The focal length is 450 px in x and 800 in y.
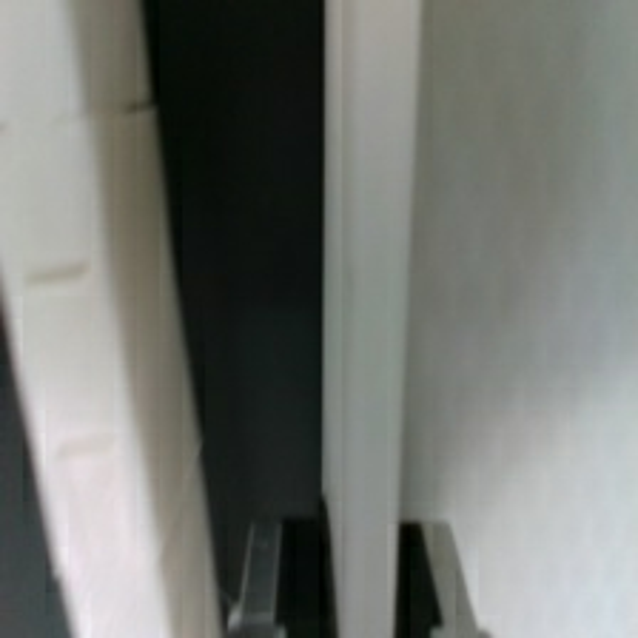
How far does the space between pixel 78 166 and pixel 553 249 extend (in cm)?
8.6

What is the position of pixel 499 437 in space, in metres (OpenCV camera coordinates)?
(0.035, 0.014, 0.089)

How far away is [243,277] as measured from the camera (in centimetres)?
11.0

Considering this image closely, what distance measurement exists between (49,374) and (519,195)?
0.089m

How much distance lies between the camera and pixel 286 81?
0.336 feet

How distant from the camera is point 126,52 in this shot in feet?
0.303

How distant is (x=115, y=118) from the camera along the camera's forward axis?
3.37 inches

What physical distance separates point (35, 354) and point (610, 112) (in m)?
0.108

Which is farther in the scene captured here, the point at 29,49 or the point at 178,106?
the point at 178,106

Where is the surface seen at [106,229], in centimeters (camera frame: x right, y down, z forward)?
(-3.9, -0.8, 8.0)

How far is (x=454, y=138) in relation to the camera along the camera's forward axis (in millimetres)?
81

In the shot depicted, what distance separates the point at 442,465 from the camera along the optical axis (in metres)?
0.090

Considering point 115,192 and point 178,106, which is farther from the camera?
point 178,106

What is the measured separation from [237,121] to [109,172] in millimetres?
31

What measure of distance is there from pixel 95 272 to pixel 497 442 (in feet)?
0.257

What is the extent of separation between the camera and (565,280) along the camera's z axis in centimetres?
8.4

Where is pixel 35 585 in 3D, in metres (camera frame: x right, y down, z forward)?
(-0.081, 0.043, 0.127)

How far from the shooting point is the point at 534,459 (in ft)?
0.295

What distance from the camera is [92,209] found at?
8.0cm

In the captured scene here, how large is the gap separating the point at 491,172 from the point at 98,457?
0.264 ft
